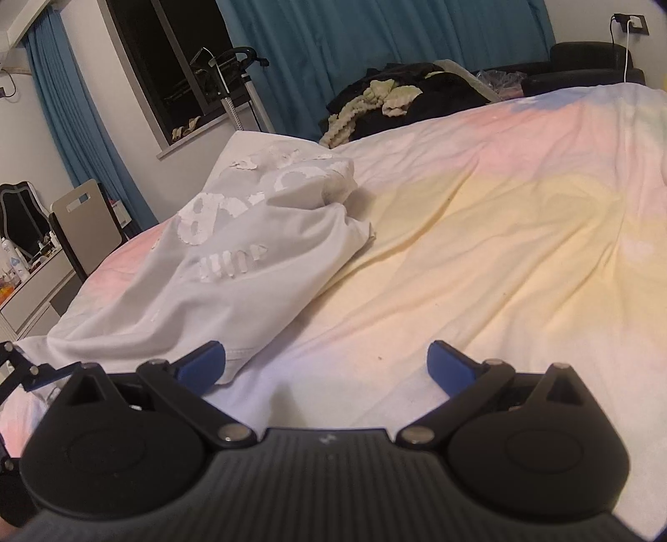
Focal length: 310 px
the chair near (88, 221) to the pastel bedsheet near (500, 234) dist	142.0 cm
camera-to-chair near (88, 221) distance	102.8 cm
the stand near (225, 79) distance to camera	107.1 cm
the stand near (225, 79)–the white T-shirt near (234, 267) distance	121.6 cm
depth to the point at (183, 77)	143.6 cm
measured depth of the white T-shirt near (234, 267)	21.8 cm
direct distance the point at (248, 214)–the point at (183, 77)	179.3 cm
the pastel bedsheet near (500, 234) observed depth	20.7 cm
